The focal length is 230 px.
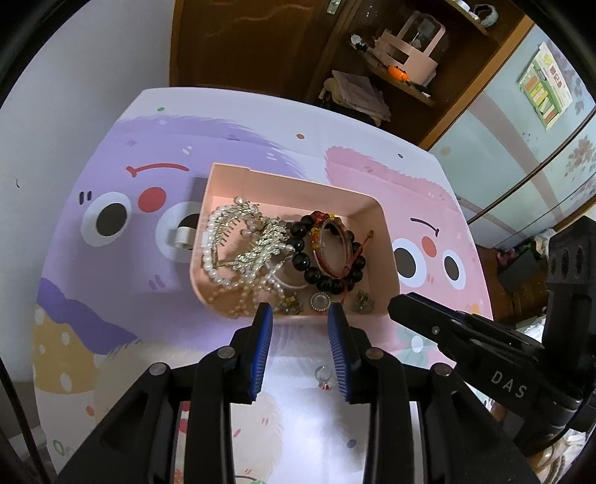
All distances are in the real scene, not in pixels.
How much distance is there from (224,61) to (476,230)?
204.9 centimetres

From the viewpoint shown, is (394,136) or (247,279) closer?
(247,279)

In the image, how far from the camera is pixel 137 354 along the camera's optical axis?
0.145 m

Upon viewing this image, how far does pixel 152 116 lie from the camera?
0.827ft

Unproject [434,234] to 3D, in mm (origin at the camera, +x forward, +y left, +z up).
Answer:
(324, -225, 30)

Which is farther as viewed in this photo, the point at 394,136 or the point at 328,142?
the point at 394,136

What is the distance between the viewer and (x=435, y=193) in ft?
1.252

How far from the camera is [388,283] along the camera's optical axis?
0.207 m

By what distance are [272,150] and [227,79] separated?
1219 millimetres

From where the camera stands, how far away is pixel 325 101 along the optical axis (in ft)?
3.556

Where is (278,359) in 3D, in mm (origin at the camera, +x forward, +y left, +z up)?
(183, 16, -92)

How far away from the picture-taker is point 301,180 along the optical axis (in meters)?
0.210

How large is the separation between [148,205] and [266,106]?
256 millimetres

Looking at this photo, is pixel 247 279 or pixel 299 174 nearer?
pixel 247 279

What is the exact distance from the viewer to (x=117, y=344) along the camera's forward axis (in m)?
0.141

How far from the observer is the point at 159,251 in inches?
7.41

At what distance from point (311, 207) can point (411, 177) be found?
0.247 meters

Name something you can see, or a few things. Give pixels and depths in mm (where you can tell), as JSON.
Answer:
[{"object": "dark bead bracelet", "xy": [320, 276]}, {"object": "round pendant", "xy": [320, 301], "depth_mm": 205}, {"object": "pink tray", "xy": [387, 238], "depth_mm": 218}, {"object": "cartoon-printed mat", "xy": [112, 298], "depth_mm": 155}, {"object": "red cord bangle", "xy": [335, 246]}, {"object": "rhinestone comb", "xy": [261, 250], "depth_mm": 187}]
